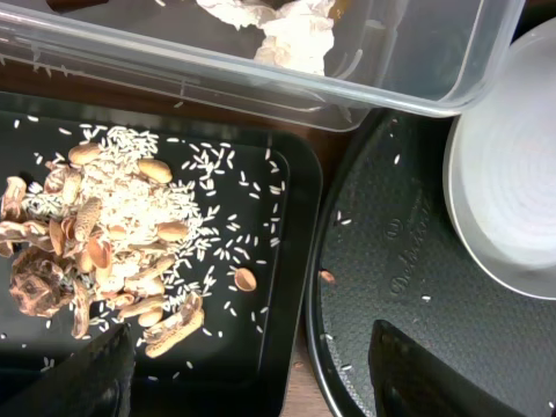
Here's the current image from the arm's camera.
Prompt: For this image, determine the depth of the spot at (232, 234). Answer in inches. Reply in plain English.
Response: 9.6 inches.

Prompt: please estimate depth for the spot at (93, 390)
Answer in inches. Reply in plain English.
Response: It's 2.8 inches away.

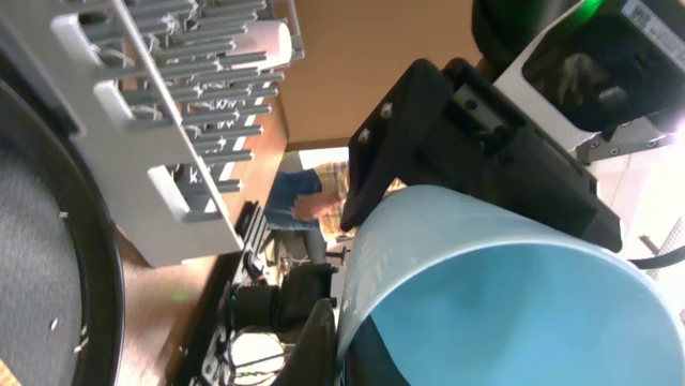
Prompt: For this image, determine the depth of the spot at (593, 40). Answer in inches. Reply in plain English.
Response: 4.9 inches.

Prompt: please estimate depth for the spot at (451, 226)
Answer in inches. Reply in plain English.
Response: It's 3.4 inches away.

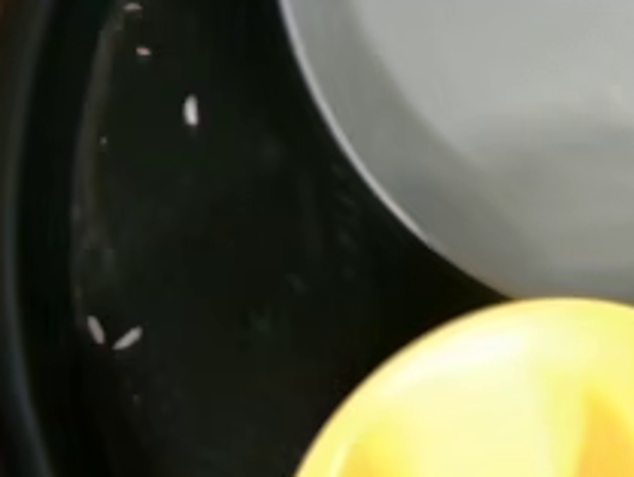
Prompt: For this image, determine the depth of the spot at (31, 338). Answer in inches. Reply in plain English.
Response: 8.6 inches.

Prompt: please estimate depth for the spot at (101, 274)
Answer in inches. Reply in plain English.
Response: It's 9.2 inches away.

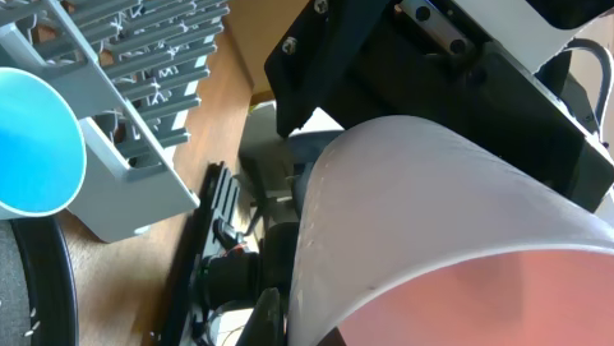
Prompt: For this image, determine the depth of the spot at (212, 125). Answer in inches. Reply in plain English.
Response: 25.6 inches.

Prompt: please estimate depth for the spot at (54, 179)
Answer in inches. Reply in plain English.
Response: It's 9.2 inches away.

